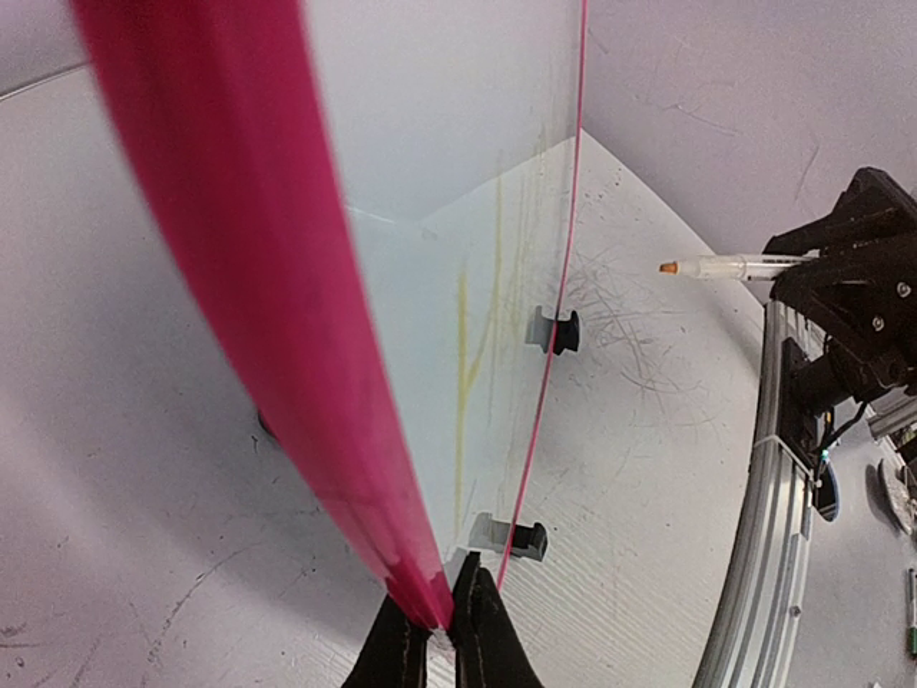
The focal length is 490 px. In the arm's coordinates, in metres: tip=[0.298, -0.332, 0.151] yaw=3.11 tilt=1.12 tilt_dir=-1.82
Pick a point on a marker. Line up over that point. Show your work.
Marker: at (742, 265)
Going straight down, the gripper lands at: (318, 611)
Offset right in the image: about 0.109 m
Offset up in the image: about 0.106 m
Image right, in the arm's axes = (cos(yaw), sin(yaw)) = (cos(3.11), sin(3.11)) = (-1.000, 0.032)
Image up, in the arm's axes = (-sin(yaw), cos(yaw)) = (-0.032, -1.000)
Move = offset right * image right + offset up * image up = 0.109 * (-1.000, 0.032) + 0.106 * (-0.032, -1.000) = (-0.112, -0.103) m
Goal = tip + move = (0.298, -0.332) + (-0.112, -0.103) = (0.186, -0.435) m
Length of the move = sqrt((-0.112)^2 + (-0.103)^2) = 0.152 m
Lined up before moving (within 0.02 m)? 0.152 >= 0.02, so no
